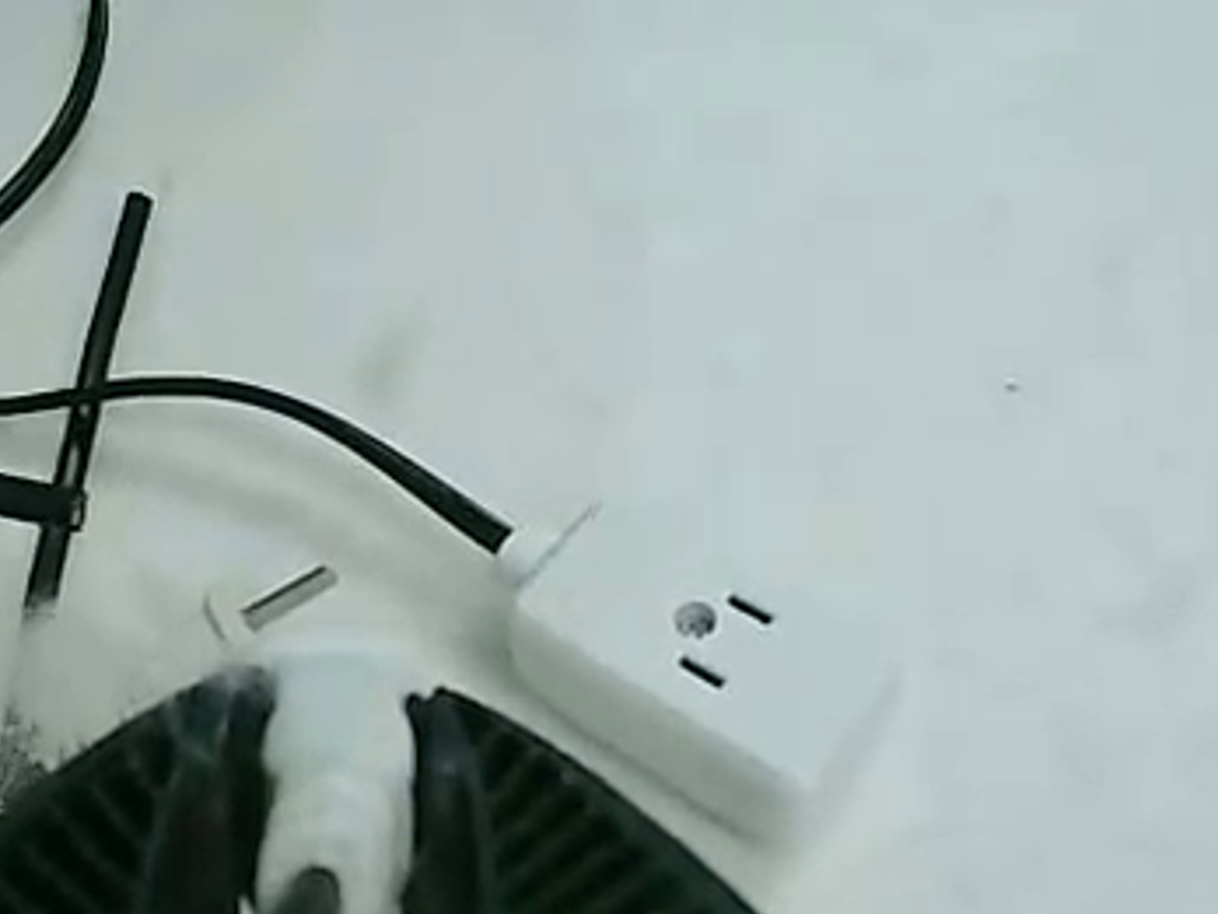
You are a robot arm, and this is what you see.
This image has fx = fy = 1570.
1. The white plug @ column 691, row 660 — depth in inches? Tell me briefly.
In camera coordinates, the white plug @ column 691, row 660 has a depth of 8.4in.
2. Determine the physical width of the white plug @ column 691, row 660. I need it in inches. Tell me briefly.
The span of the white plug @ column 691, row 660 from edge to edge is 1.2in.
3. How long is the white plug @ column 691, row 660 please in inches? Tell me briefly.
Taking its longest dimension, the white plug @ column 691, row 660 measures about 2.3in.
